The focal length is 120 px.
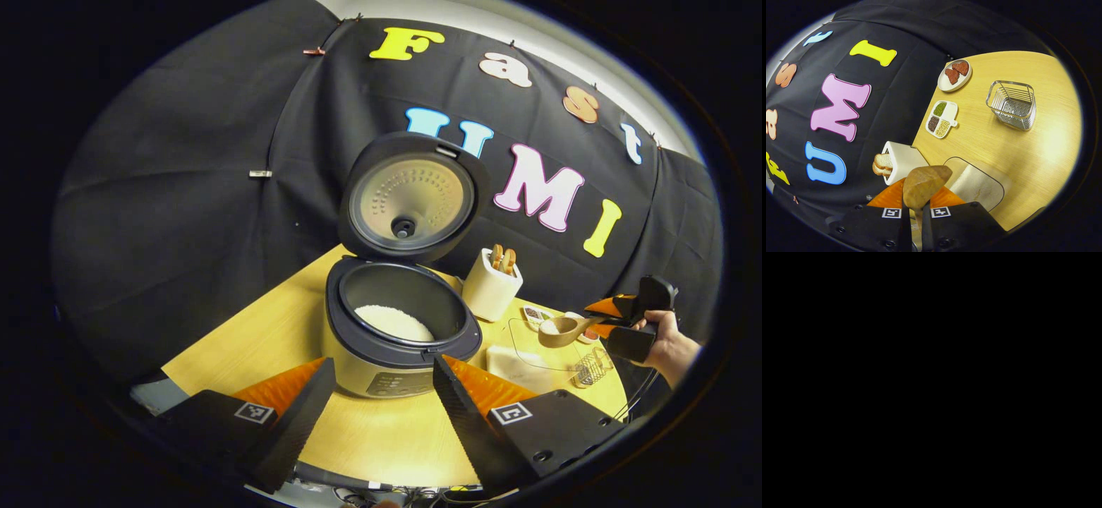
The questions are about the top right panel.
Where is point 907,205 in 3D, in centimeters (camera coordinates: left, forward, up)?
(1.9, 7.1, -7.7)

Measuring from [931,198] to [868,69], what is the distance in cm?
73.0

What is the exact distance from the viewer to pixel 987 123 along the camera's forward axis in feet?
0.999

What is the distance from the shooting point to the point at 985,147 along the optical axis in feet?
0.936

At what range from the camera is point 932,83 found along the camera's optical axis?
758 mm

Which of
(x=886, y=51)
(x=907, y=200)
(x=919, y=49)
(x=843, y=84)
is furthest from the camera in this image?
(x=919, y=49)

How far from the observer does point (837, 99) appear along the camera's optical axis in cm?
42.5

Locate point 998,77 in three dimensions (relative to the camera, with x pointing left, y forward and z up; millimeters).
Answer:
(-231, 305, 186)

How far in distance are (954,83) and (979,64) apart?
15.8 centimetres

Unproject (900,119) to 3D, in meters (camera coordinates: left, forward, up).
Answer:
(0.198, 0.658, 0.043)

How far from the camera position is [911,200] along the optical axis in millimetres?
73

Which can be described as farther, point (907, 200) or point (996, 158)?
point (996, 158)

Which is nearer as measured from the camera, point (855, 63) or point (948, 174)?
point (948, 174)

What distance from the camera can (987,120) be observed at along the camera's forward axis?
12.21 inches

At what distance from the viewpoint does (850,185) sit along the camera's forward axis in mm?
480

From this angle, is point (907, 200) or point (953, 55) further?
point (953, 55)

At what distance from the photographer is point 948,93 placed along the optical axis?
1.619ft

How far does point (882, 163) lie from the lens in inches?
13.35

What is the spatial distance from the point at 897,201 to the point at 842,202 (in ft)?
2.896

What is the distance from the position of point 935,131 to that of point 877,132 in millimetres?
349

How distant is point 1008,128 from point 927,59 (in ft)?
2.539

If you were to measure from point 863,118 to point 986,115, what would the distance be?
1.919 ft

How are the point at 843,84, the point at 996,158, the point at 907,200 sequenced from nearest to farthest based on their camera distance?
the point at 907,200 < the point at 996,158 < the point at 843,84
